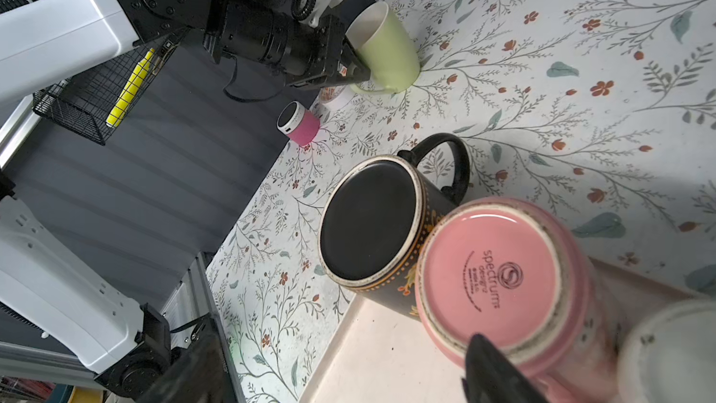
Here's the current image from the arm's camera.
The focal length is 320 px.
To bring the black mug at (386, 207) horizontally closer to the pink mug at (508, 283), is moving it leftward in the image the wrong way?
yes
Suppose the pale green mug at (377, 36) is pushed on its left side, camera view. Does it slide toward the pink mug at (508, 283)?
yes
